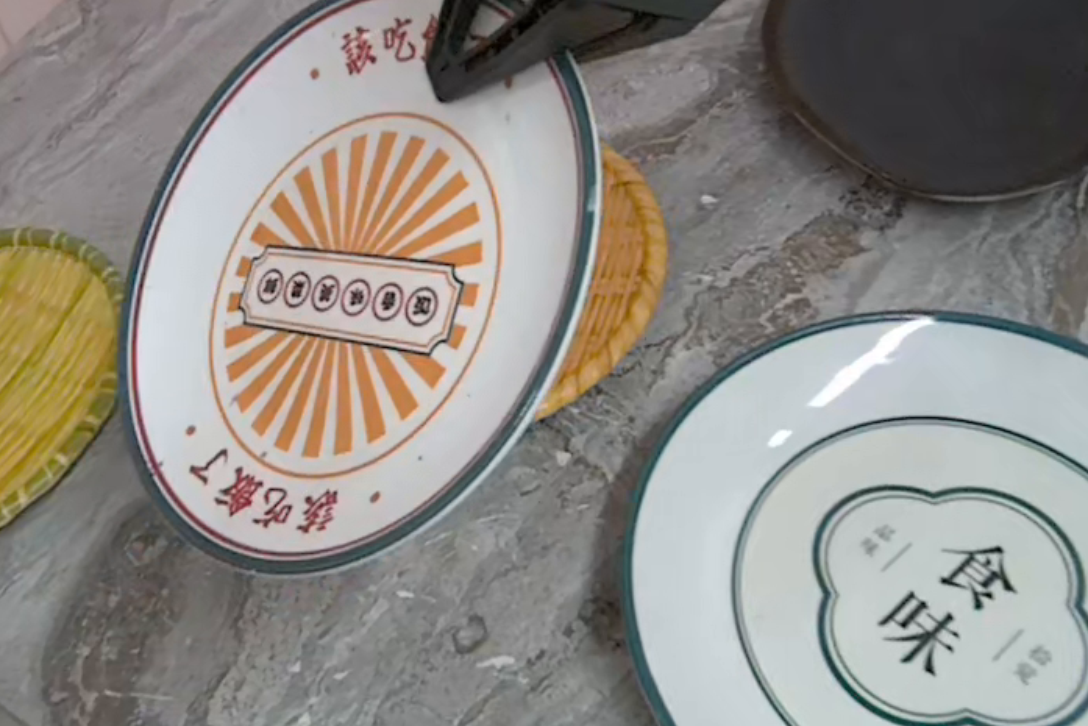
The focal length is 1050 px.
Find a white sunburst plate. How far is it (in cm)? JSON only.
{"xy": [355, 275], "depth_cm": 32.3}
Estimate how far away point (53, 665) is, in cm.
38.4
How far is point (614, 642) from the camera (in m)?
0.349
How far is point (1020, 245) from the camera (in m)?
0.418
